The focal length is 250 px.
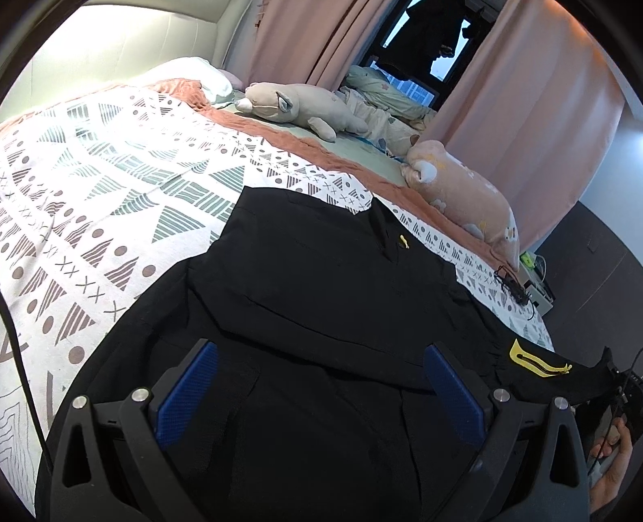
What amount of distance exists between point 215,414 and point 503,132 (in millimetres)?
1722

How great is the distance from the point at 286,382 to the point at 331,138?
95.9 centimetres

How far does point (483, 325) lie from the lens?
1.395 ft

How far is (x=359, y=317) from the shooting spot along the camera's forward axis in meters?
0.284

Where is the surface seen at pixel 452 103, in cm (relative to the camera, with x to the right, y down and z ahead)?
(73.2, -89.5, 106.4)

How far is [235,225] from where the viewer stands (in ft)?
1.023

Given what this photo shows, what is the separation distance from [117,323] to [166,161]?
35.4cm

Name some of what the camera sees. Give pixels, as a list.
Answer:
- triangle-patterned white bedspread (98,200)

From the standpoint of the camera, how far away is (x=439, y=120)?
1151 mm

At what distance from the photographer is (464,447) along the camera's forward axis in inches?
7.54

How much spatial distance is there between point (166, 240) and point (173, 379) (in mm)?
237

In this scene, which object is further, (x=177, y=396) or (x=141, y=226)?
(x=141, y=226)

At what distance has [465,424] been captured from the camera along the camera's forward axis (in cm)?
6.2

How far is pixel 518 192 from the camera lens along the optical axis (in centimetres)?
120.5

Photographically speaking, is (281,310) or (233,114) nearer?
(281,310)

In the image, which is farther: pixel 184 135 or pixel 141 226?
pixel 184 135

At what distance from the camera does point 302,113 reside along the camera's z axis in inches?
34.92

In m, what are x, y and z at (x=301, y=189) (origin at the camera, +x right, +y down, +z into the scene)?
(-0.041, -0.144, 0.492)
